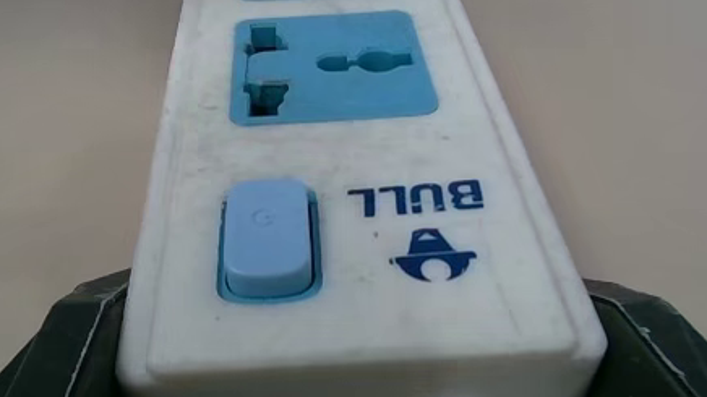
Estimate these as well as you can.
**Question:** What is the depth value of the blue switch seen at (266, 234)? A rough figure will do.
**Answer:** 8 cm

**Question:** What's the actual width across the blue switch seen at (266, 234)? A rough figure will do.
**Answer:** 1 cm

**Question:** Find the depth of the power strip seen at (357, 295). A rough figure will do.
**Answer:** 7 cm

